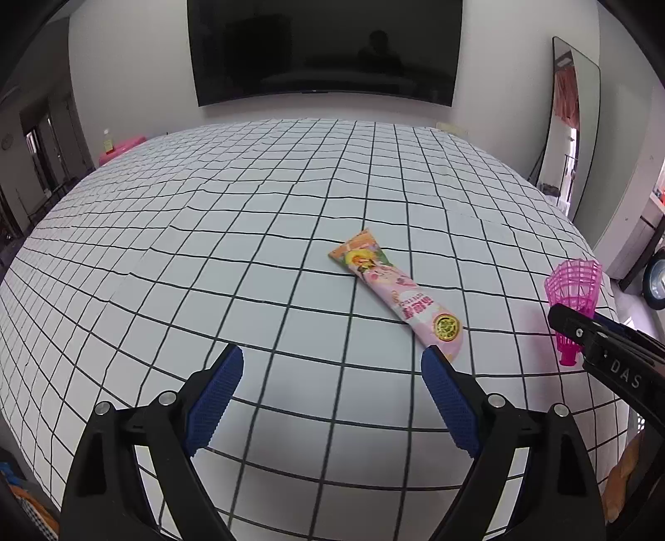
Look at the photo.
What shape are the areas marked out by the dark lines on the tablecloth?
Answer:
They are roughly square, though the camera's lens makes them look curved.
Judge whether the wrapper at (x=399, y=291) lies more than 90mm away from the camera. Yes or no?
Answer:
yes
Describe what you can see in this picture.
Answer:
A long pink and orange packet lies on a white table covering with a dark grid, with your gripper's open jaws in front, another gripper holding a pink basket-like object at the right, and a dark screen on the wall behind.
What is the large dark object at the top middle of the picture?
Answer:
A wall-mounted TV screen
